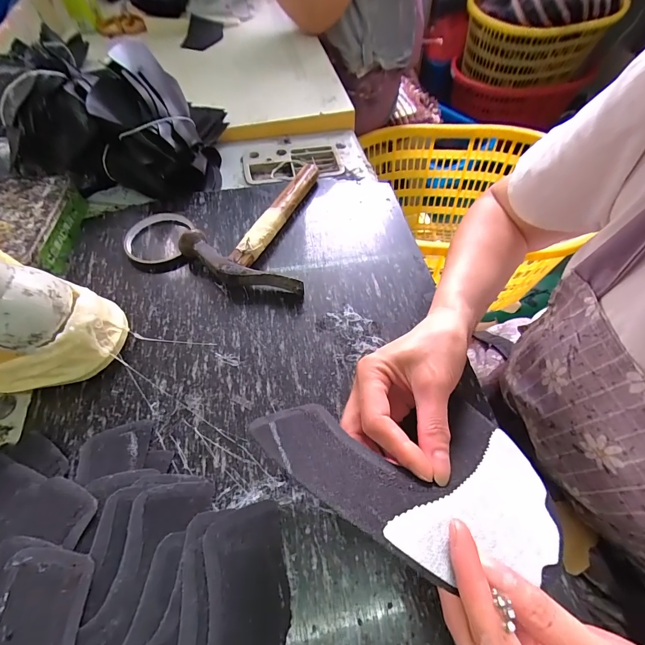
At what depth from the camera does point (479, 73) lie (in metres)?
1.66

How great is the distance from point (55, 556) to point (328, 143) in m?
0.60

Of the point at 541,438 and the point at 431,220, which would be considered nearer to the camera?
the point at 541,438

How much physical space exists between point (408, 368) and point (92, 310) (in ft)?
0.87

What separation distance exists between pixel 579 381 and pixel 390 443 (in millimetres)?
144

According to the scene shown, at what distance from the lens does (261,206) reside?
44.5cm

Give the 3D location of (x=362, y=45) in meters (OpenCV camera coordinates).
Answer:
(0.102, -0.704, 0.862)

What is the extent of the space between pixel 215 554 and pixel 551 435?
26.1 cm

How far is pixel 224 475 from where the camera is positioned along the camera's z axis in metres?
0.27

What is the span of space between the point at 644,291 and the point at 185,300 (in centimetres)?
37.3

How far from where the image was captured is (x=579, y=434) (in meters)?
0.24

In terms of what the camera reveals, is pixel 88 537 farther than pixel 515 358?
No

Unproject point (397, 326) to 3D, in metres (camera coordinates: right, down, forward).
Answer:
(0.076, 0.004, 0.342)

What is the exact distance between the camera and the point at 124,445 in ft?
0.90

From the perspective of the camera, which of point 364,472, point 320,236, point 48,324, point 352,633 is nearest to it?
point 364,472

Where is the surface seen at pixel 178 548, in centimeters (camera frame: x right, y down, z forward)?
(-9.9, 15.5, 23.3)

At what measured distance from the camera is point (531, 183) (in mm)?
282

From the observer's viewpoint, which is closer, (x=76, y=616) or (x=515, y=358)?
(x=76, y=616)

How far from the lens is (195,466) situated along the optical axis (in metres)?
0.27

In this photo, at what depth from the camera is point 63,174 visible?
44.0 cm

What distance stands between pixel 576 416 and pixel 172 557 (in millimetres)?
295

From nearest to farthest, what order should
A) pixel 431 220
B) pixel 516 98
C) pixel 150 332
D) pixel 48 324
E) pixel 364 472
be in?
1. pixel 364 472
2. pixel 48 324
3. pixel 150 332
4. pixel 431 220
5. pixel 516 98

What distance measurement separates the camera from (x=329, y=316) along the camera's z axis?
34.7cm
